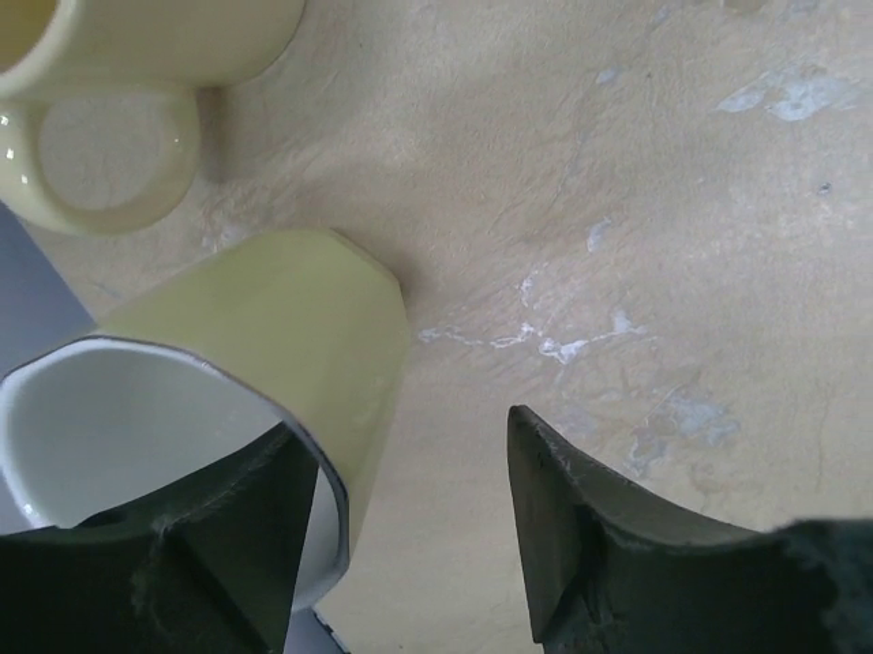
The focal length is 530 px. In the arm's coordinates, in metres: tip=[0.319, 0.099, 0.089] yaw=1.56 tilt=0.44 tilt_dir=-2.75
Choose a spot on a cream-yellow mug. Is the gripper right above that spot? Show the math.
Cream-yellow mug: at (64, 48)
Spot straight below the gripper: (413, 420)
Gap right in the image ≈ -0.058 m
Gap up in the image ≈ 0.091 m
Image right, in the arm's axes = (cos(yaw), sin(yaw)) = (cos(1.56), sin(1.56)) = (0.011, 1.000)
Image up, in the arm's axes = (-sin(yaw), cos(yaw)) = (-1.000, 0.011)
Move = gap right × image right + gap up × image up = -0.058 × (0.011, 1.000) + 0.091 × (-1.000, 0.011) = (-0.092, -0.057) m
New position = tip + move = (0.319, 0.099) + (-0.092, -0.057) = (0.227, 0.042) m
Distance to move = √((-0.092)² + (-0.057)²) = 0.108 m
Lined up (within 0.02 m)? 0.108 ≥ 0.02, so no
